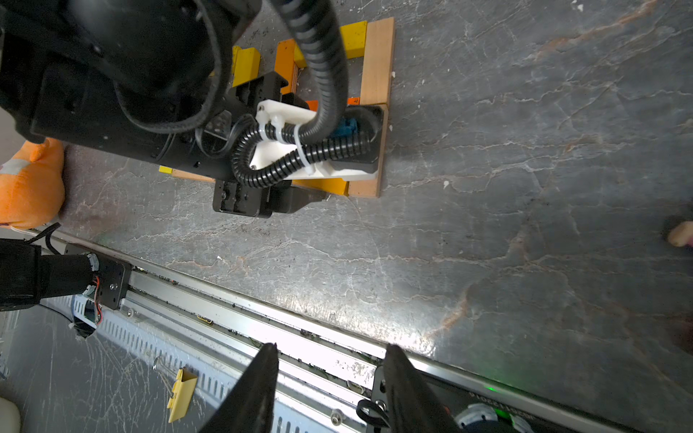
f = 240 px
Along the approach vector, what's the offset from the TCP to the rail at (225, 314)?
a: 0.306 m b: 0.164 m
b
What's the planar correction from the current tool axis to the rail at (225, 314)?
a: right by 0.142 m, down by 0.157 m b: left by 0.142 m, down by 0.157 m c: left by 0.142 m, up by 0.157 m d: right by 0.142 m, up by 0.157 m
b
